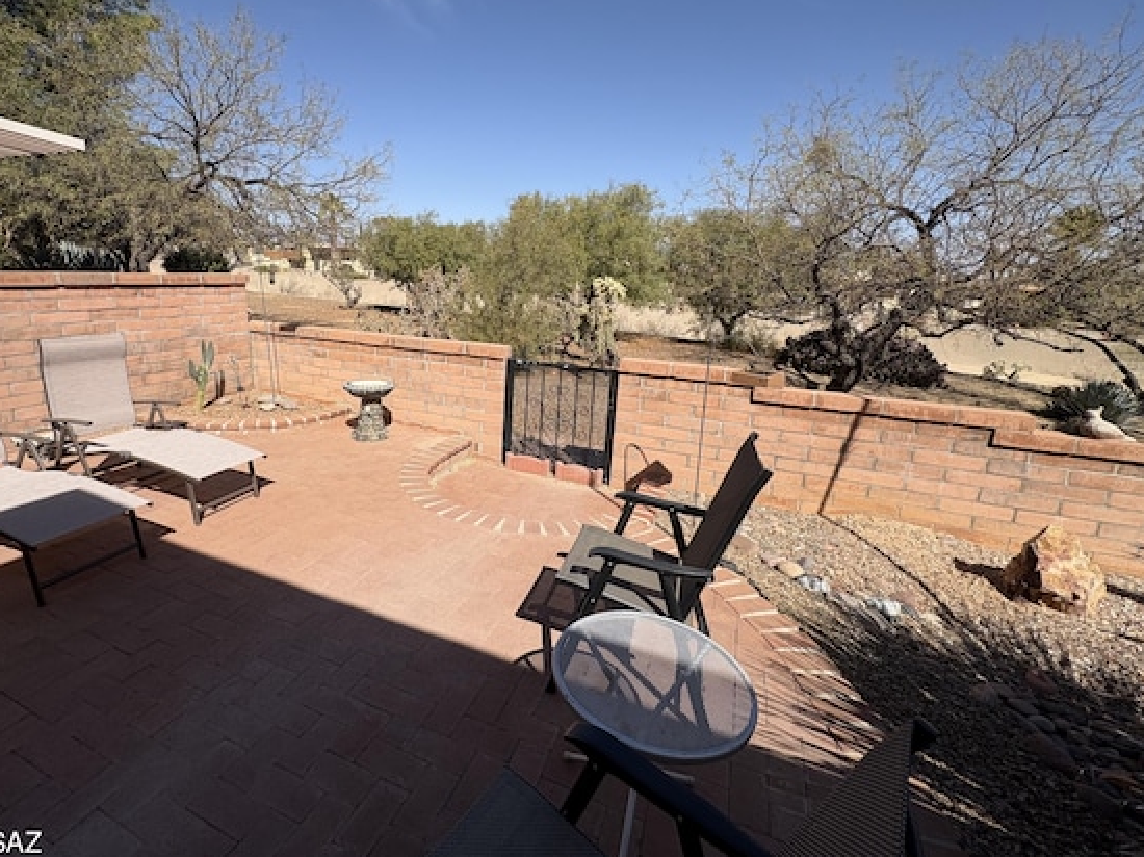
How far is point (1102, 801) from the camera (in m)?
2.029
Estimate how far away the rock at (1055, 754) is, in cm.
236.1
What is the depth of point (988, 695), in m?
2.835
